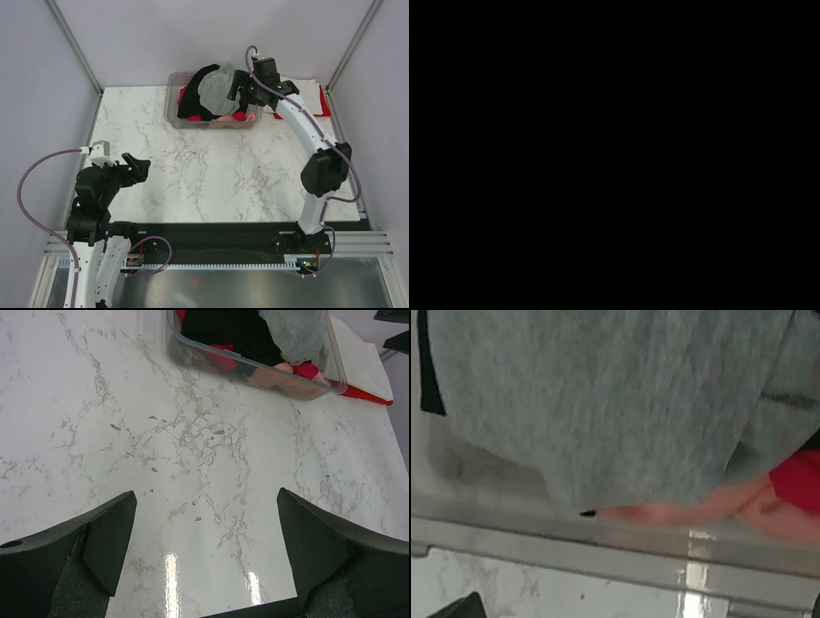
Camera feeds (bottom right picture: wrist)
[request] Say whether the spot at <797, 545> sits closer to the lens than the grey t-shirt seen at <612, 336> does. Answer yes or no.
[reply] No.
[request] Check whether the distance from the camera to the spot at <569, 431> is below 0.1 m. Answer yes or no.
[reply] No.
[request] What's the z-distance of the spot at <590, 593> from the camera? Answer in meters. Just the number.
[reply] 0.396
